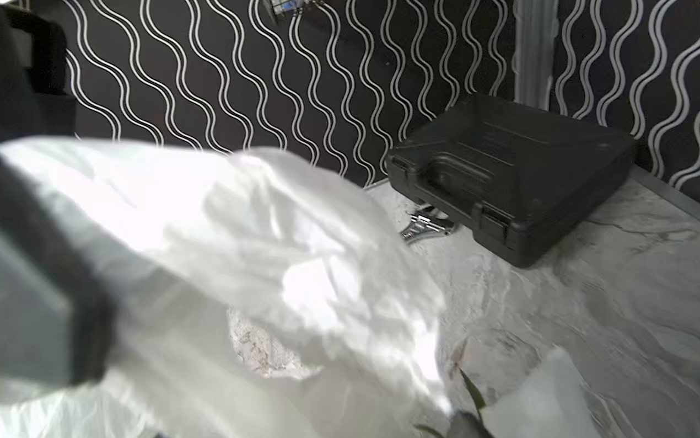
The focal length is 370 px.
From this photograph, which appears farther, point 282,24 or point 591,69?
point 591,69

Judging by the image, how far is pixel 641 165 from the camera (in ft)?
1.670

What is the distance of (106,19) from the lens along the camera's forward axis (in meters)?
0.420

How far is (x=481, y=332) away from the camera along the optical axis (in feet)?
1.259

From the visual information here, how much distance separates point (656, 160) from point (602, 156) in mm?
122

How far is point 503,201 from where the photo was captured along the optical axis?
41.5 cm

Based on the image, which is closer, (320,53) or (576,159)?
(576,159)

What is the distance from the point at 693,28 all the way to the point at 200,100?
56.2 cm

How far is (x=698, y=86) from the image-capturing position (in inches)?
16.37

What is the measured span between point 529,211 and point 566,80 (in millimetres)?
299

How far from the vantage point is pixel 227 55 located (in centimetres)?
48.2

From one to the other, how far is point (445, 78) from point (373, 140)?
0.142 meters

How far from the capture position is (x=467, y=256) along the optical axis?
1.485 ft

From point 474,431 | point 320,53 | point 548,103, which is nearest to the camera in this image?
point 474,431

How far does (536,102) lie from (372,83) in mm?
280

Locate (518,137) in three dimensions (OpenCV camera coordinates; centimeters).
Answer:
(20.9, -9.5, 48.3)

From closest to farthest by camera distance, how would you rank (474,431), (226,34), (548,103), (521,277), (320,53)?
(474,431) < (521,277) < (226,34) < (320,53) < (548,103)

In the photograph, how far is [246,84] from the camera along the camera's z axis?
0.510 meters

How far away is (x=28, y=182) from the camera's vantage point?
0.052 metres

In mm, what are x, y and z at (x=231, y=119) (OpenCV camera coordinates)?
(-174, -134, 529)

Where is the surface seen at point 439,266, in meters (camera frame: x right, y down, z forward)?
(0.105, 0.054, 0.453)

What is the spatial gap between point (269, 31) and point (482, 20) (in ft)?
1.029

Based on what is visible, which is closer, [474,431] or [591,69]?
[474,431]
